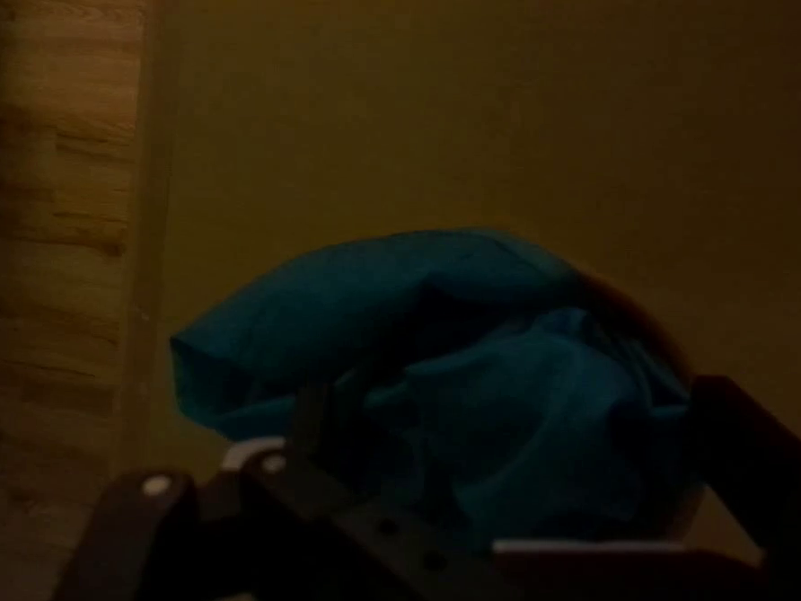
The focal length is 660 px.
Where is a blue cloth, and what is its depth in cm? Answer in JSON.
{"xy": [514, 420], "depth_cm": 14.5}
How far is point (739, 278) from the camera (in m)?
0.281
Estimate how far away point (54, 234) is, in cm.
113.9
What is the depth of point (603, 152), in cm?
27.9
